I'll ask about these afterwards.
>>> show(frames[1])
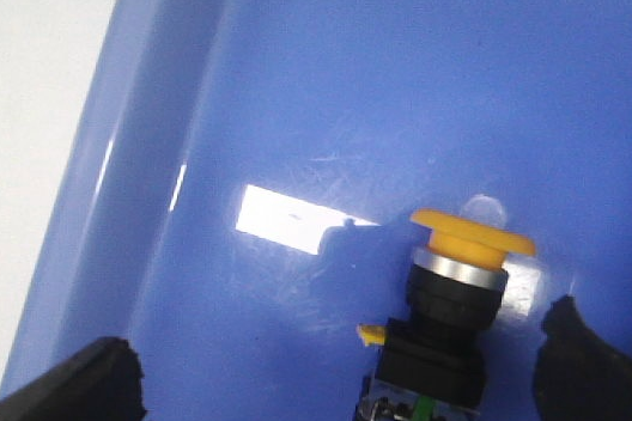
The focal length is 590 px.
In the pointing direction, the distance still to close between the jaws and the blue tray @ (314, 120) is 0.103 m.
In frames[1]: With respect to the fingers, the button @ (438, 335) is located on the right.
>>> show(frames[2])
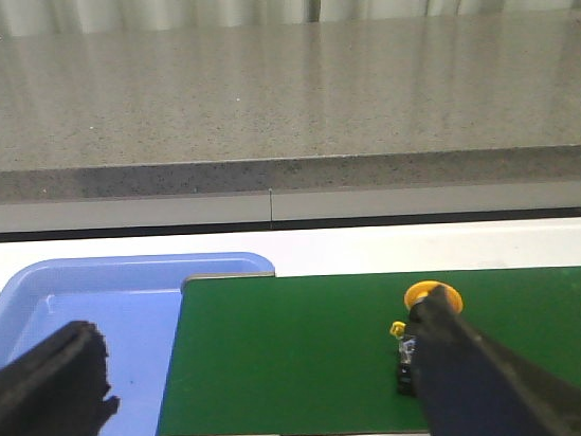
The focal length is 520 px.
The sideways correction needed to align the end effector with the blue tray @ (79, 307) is 0.170 m to the left.
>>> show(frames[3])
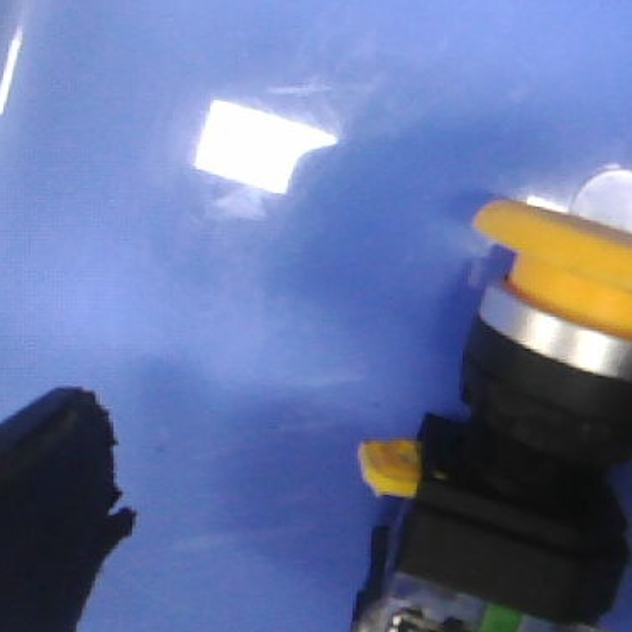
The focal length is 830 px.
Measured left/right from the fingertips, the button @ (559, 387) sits 0.024 m to the right.
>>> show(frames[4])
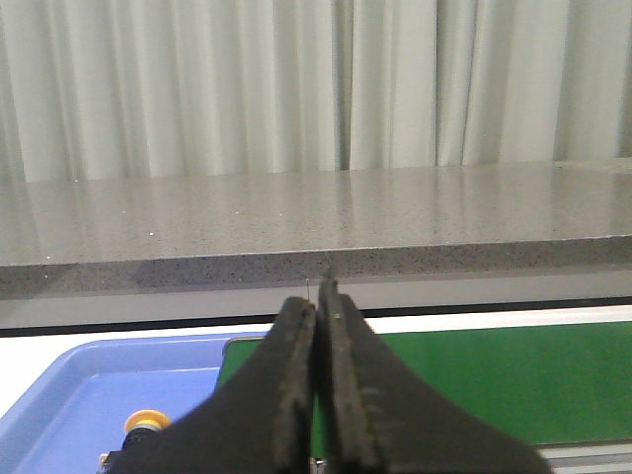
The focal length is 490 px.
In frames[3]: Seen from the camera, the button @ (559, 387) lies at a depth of 0.116 m.
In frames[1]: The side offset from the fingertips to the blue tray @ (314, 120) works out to 0.006 m to the left.
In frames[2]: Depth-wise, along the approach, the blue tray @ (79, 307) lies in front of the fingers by 0.361 m.
